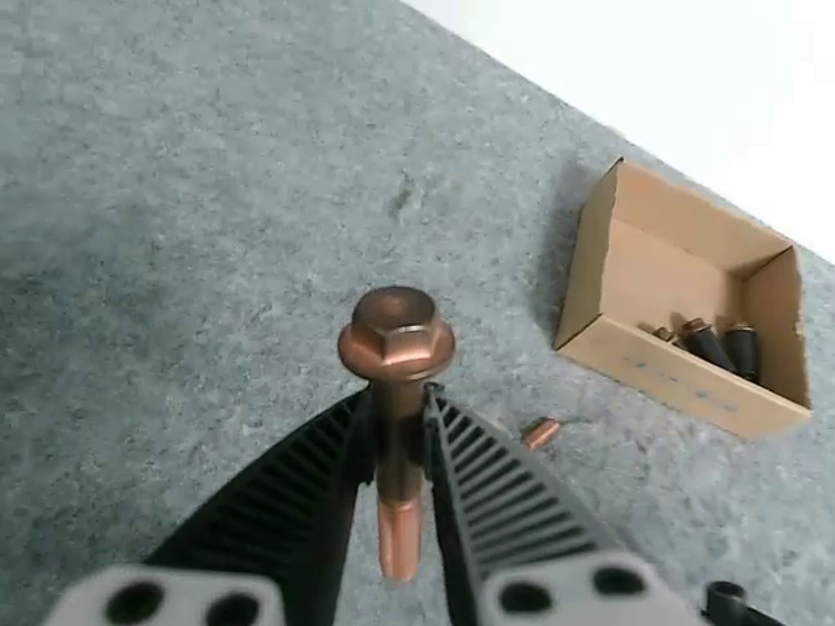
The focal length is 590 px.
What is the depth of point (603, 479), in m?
0.341
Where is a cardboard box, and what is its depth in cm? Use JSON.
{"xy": [666, 257], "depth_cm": 44.0}
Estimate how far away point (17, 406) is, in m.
0.274
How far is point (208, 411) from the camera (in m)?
0.297
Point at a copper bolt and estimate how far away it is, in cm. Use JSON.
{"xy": [395, 342], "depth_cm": 10.7}
